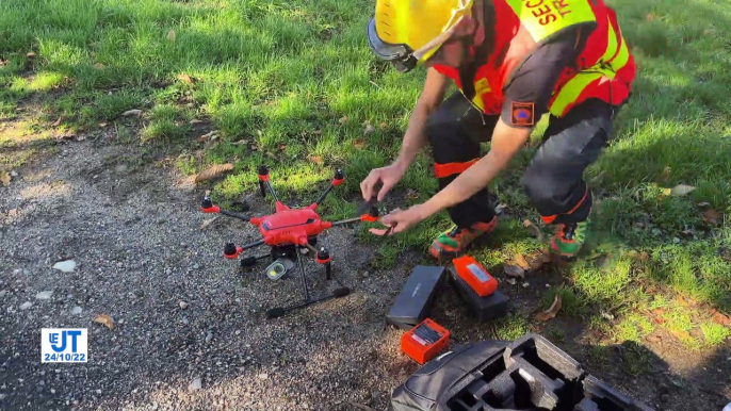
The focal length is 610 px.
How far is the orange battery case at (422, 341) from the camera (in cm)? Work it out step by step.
Endpoints: (405, 354), (444, 327)
Actual size ≈ 22.2 cm
Size in the image = √((444 - 405)² + (354 - 327)²) = 47 px
Distance from the camera = focal length × actual size / size in the image = 610 × 22.2 / 47 = 288.1 cm
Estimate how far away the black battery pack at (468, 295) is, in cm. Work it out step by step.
Endpoints: (450, 278), (508, 307)
Actual size ≈ 32.2 cm
Size in the image = √((508 - 450)² + (307 - 278)²) = 65 px
Distance from the camera = focal length × actual size / size in the image = 610 × 32.2 / 65 = 302.2 cm
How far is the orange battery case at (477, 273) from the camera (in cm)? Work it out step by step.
Endpoints: (455, 257), (492, 294)
Actual size ≈ 25.9 cm
Size in the image = √((492 - 455)² + (294 - 257)²) = 52 px
Distance from the camera = focal length × actual size / size in the image = 610 × 25.9 / 52 = 303.8 cm
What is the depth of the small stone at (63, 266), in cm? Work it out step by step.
Endpoints: (53, 266), (76, 265)
Actual size ≈ 12.7 cm
Size in the image = √((76 - 53)² + (266 - 265)²) = 23 px
Distance from the camera = focal length × actual size / size in the image = 610 × 12.7 / 23 = 336.8 cm
